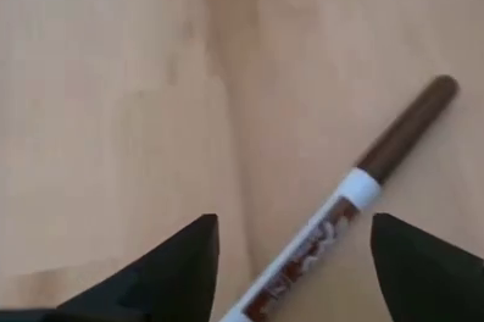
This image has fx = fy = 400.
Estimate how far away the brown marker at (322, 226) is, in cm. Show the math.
Actual size ~ 1.0 cm
Edge pixels: (313, 219), (336, 239)
Size in pixels = sqrt((336 - 313)**2 + (239 - 219)**2) = 30 px
Distance = focal length * actual size / size in pixels = 400 * 1.0 / 30 = 13.3 cm
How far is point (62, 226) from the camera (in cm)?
14.7
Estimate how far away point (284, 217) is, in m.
0.138
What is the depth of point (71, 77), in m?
0.169
